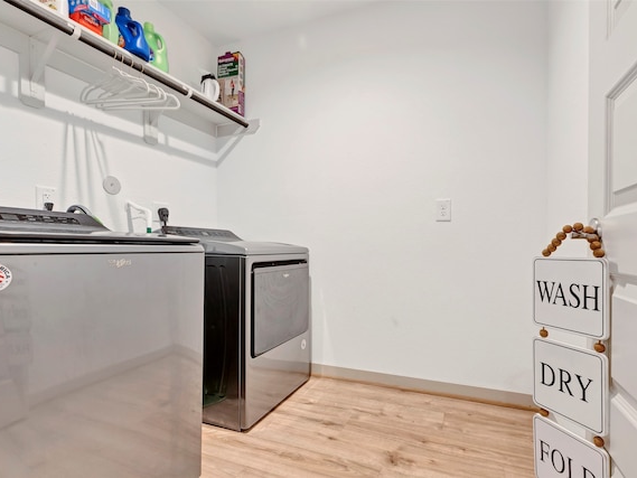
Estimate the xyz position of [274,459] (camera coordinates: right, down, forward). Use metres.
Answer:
(-0.16, 0.83, 1.29)

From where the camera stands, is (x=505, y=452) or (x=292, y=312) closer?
(x=505, y=452)

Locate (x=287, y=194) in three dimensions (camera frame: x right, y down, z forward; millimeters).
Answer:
(-201, -290, 2201)

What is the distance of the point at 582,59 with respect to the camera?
110 centimetres

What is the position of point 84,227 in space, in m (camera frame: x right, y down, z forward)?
(-0.79, -0.04, 1.17)

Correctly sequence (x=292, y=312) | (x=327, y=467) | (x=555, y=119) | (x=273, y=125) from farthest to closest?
(x=273, y=125)
(x=292, y=312)
(x=555, y=119)
(x=327, y=467)

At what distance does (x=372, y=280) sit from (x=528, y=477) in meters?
1.09

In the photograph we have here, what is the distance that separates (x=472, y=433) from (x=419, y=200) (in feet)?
3.74

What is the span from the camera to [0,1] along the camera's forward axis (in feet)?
3.84

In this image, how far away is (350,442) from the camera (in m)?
1.39

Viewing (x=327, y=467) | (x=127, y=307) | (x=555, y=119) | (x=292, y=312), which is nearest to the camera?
(x=127, y=307)

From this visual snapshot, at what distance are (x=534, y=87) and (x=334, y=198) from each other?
46.1 inches

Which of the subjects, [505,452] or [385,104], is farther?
[385,104]

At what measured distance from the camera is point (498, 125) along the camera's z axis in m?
1.73

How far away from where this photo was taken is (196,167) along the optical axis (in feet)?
7.40

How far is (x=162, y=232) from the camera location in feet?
5.82

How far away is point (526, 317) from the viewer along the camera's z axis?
169 cm

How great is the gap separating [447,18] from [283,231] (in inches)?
59.8

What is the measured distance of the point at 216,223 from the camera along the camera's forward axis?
94.7 inches

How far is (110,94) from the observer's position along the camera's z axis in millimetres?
1628

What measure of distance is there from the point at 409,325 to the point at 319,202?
898 millimetres

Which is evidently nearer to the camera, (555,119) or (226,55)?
(555,119)

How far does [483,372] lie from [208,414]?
1.38 meters
